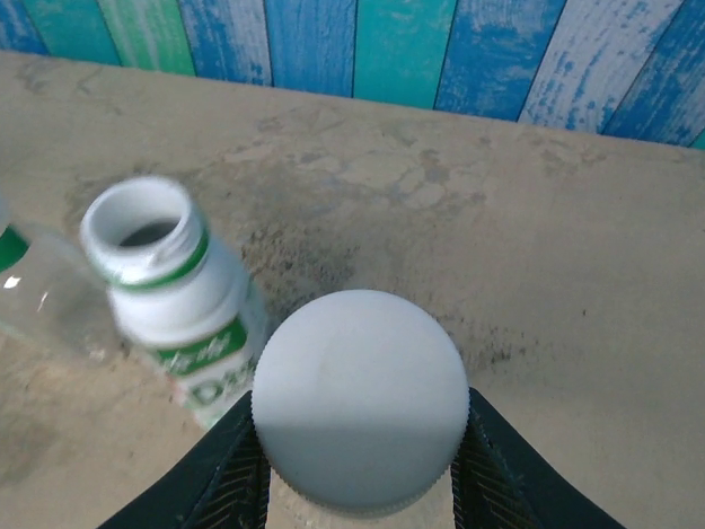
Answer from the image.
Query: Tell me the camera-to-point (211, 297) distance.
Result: Around 17.0 cm
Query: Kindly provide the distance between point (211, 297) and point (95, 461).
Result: Around 20.3 cm
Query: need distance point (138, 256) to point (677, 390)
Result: Around 37.4 cm
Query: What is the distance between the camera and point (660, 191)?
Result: Around 43.3 cm
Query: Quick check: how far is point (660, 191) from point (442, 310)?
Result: Around 27.0 cm
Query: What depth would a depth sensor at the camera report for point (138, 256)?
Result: Around 14.3 cm
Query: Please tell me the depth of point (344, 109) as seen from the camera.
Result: Around 48.3 cm
